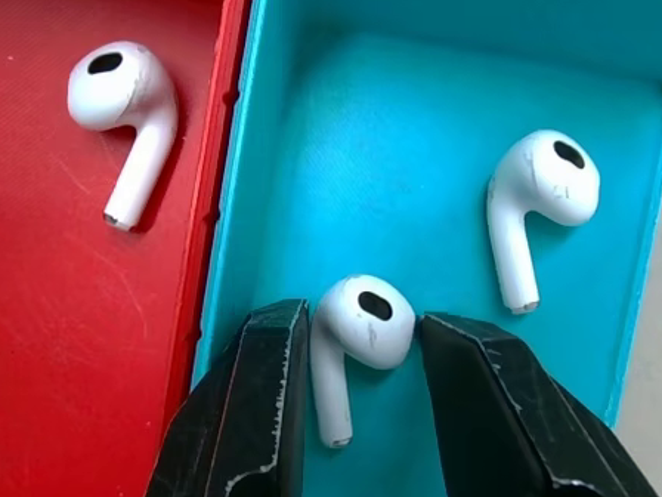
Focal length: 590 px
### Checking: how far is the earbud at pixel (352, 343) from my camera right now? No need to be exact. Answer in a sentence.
It's about 10cm away.

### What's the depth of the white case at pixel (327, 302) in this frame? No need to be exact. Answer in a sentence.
The camera can't see the white case from here.

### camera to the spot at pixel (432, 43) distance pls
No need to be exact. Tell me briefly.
About 11cm.

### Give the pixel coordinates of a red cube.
There isn't a red cube in this view.

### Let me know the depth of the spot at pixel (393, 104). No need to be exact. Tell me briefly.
About 11cm from the camera.

